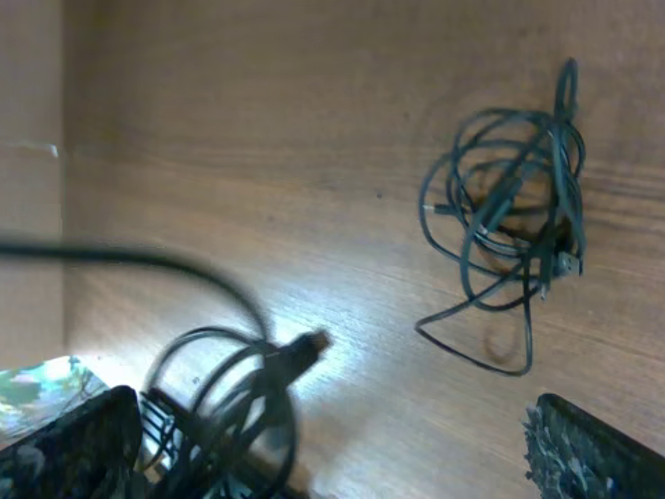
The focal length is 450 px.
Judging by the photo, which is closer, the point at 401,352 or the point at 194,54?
the point at 401,352

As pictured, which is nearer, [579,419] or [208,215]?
[579,419]

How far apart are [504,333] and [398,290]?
0.090 meters

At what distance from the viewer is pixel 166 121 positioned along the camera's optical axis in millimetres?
579

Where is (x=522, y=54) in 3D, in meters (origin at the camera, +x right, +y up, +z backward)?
(0.123, 0.126, -0.287)

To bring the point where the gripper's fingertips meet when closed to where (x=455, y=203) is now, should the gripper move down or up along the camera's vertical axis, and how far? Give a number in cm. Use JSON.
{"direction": "up", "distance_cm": 6.8}

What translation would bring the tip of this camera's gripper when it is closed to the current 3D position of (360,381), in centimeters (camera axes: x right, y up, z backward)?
(2.4, -8.2, -30.1)

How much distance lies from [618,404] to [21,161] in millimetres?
912

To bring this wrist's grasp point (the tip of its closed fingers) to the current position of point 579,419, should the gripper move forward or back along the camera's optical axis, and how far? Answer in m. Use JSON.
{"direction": "back", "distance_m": 0.017}

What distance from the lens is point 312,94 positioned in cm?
41.0

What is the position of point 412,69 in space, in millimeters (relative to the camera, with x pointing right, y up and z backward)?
(61, 137, -341)

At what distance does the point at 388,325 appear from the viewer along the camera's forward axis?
372 millimetres

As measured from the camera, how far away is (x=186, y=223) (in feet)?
1.857

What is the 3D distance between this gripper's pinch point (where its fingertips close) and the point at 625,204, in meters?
0.240

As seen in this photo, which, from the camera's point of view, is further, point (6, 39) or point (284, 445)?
point (6, 39)

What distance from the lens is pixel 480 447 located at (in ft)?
1.068

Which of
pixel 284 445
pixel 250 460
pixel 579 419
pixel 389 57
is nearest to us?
pixel 579 419

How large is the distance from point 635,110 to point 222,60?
15.90 inches

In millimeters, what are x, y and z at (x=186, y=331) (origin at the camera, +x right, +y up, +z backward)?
(-188, -107, -584)

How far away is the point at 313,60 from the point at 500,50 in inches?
6.87

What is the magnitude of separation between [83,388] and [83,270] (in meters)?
2.063

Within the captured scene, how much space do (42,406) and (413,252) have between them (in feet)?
8.809

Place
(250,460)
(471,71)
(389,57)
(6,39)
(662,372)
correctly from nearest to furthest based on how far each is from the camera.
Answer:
1. (662,372)
2. (471,71)
3. (389,57)
4. (250,460)
5. (6,39)

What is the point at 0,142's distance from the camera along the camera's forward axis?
0.755m

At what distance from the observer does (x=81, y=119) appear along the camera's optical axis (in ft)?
2.492

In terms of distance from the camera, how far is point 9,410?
2.254 m

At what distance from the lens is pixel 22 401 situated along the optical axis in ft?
7.530
